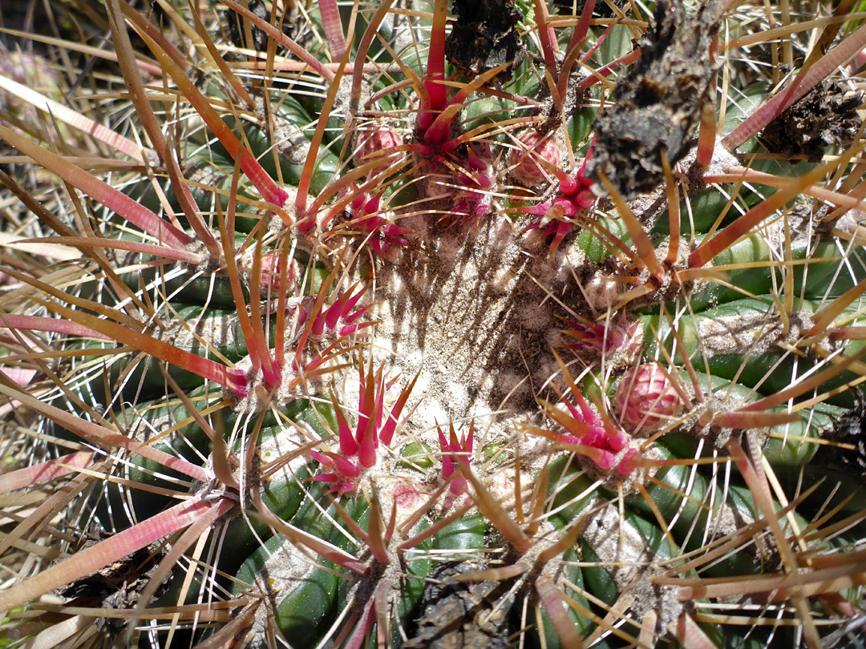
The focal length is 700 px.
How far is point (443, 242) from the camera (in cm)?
24.6
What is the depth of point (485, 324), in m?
0.246
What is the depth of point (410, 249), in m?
0.245
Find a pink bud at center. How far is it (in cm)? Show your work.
Pixel: (647, 398)
Edge pixels: (638, 365), (656, 429)
Apparent span = √((656 − 638)² + (429 − 365)²) = 66 px
True span ≈ 1.9 cm
Depth = focal length × true span ÷ apparent span = 700 × 1.9 ÷ 66 = 20.2 cm
